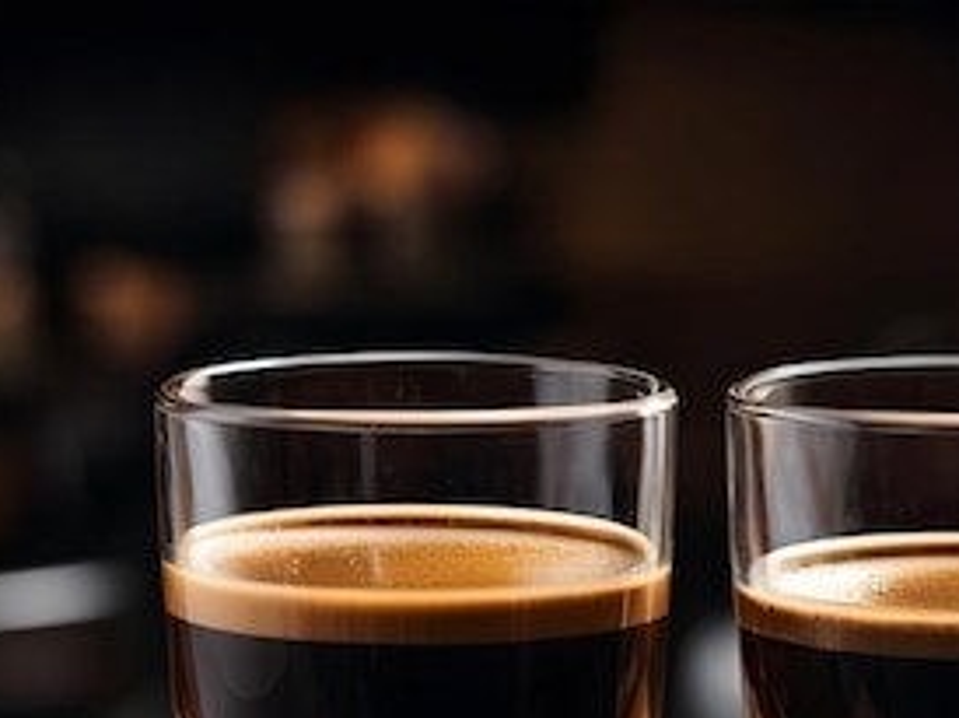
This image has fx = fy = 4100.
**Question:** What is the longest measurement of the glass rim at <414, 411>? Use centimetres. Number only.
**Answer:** 6.3

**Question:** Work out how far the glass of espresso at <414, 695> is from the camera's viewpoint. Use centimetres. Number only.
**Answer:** 48.6

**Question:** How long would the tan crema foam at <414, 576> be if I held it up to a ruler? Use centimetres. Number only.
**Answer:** 6.0

